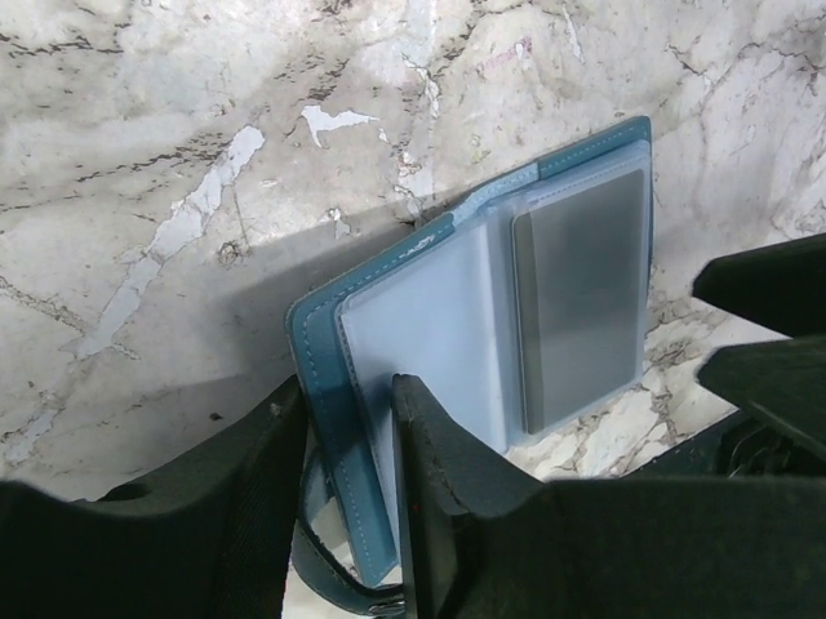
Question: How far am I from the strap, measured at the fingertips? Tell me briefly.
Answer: approx 6.9 centimetres

